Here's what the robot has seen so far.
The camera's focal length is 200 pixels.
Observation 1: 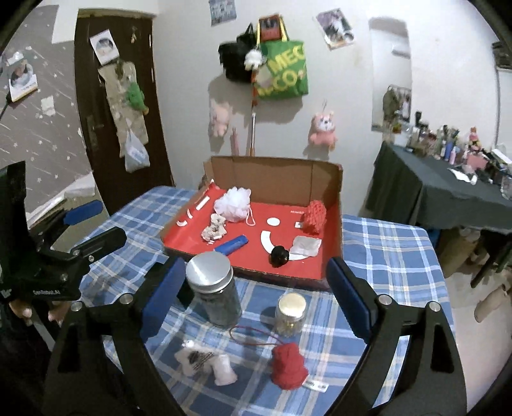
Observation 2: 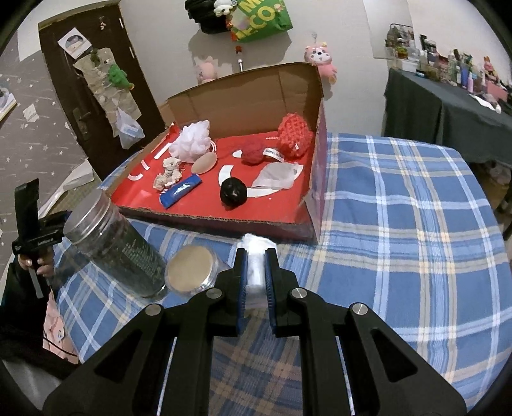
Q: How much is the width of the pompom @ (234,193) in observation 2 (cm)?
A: 3.4 centimeters.
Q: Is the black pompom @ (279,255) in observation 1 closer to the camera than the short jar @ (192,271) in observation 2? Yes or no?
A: No.
